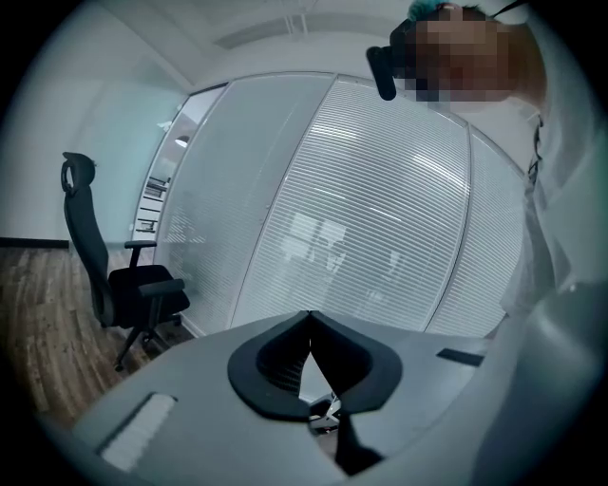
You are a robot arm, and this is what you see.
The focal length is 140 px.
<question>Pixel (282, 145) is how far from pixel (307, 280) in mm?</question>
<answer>841mm</answer>
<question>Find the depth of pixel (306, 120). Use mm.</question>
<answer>787mm</answer>
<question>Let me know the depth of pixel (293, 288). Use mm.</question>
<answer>764mm</answer>
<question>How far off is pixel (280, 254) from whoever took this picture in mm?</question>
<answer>785mm</answer>
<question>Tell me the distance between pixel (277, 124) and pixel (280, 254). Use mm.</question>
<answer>891mm</answer>
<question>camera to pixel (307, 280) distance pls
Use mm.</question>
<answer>751mm</answer>
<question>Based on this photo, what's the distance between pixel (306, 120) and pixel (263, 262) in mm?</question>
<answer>966mm</answer>
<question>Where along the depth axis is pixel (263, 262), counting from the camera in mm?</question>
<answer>804mm</answer>
